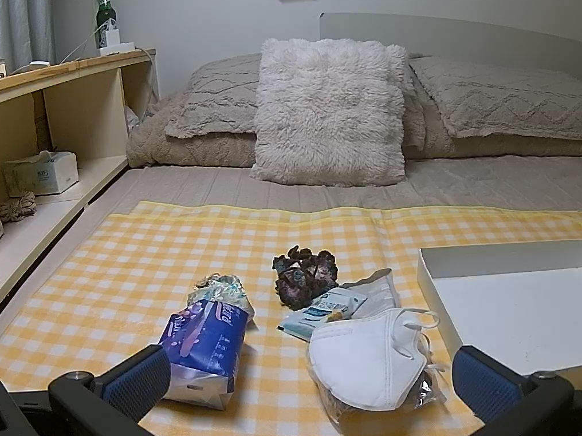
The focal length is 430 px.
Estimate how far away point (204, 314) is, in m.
0.42
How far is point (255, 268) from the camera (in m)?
0.64
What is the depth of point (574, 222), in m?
0.75
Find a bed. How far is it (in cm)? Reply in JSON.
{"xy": [569, 186], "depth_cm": 93.3}
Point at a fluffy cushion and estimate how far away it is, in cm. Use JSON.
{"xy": [329, 111], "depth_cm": 93.5}
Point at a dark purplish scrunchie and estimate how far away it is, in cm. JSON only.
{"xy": [303, 275], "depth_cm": 55.7}
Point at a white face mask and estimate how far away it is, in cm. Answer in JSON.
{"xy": [364, 362], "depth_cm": 38.0}
